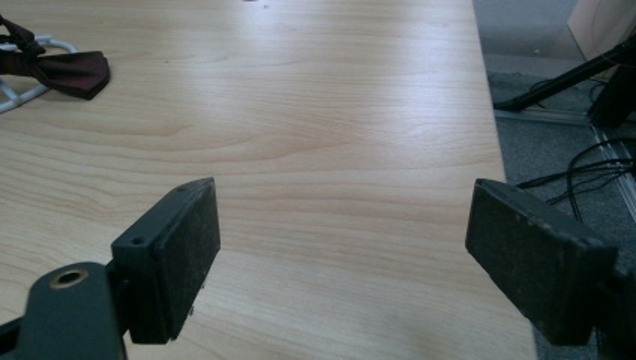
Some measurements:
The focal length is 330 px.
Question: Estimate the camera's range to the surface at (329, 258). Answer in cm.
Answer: 14.7 cm

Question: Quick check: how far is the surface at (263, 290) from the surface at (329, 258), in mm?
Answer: 32 mm

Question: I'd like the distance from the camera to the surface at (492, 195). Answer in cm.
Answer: 8.5 cm

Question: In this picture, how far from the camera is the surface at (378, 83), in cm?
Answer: 24.0 cm

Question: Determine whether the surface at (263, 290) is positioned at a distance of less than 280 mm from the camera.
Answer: yes

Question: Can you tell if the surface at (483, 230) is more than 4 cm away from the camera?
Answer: yes

